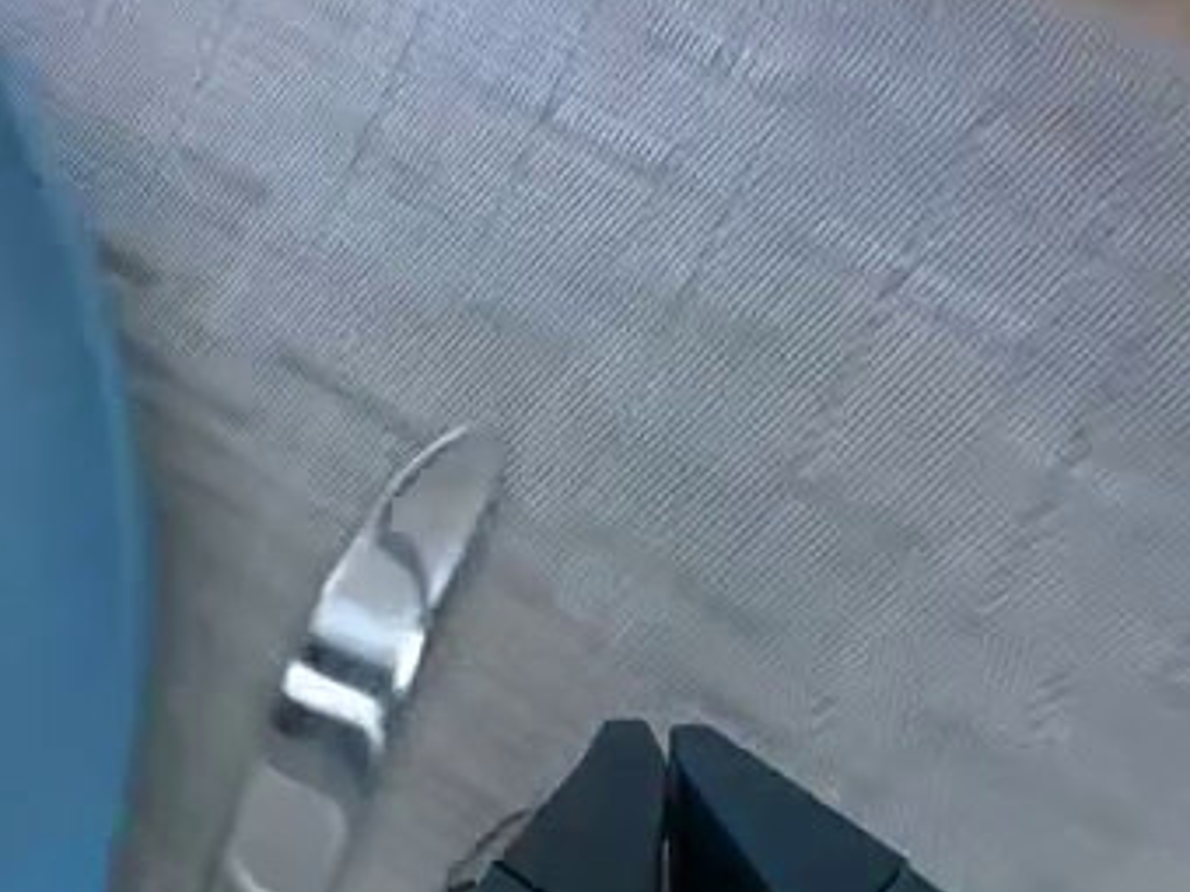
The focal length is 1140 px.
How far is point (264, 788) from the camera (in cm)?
17.9
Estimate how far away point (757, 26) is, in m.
0.155
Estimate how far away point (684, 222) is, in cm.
15.9
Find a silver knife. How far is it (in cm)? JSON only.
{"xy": [351, 676], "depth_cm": 17.4}
